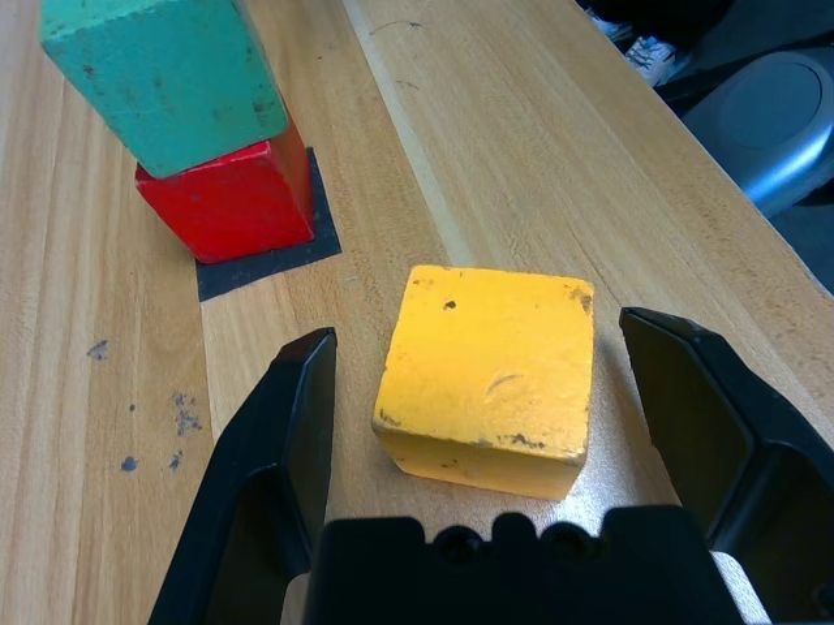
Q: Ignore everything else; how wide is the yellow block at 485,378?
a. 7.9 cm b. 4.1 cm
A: b
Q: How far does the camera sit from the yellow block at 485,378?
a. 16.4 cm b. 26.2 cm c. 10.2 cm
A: c
